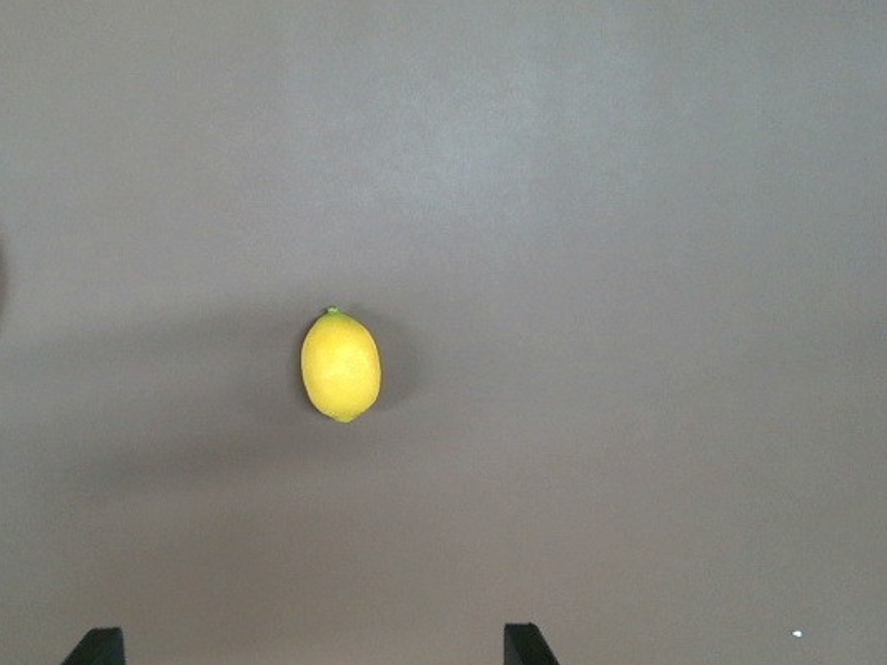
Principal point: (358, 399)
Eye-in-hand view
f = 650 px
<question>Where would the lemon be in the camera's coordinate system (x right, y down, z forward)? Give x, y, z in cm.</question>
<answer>(-1.3, -3.1, 49.9)</answer>
